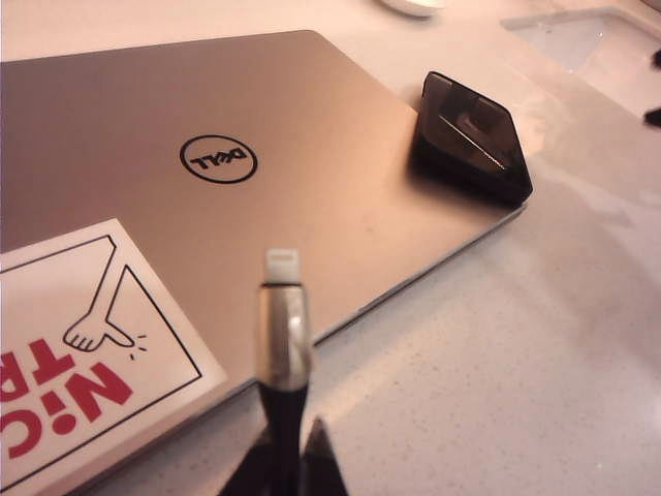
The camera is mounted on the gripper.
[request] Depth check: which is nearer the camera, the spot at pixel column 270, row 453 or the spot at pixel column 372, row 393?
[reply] spot at pixel column 270, row 453
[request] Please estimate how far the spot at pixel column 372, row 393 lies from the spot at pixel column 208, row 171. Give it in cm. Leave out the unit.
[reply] 13.8
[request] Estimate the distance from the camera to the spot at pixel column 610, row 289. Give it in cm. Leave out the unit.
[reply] 30.6
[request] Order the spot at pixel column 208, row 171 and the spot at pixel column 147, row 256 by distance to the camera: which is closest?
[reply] spot at pixel column 147, row 256
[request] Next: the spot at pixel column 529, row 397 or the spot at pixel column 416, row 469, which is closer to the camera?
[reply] spot at pixel column 416, row 469
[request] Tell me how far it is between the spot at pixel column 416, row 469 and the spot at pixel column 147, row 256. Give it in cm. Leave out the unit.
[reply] 14.3
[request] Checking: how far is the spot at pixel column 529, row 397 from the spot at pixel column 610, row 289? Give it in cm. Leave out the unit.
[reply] 12.0
